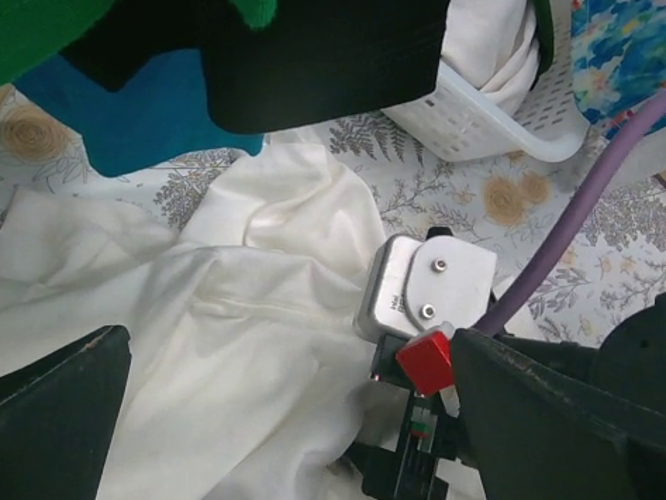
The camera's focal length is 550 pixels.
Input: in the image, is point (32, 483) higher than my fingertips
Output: No.
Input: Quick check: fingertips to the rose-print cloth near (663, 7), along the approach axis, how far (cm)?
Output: 24.5 cm.
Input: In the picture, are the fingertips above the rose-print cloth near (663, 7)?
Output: No.
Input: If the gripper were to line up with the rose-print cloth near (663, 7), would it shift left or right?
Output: Right.
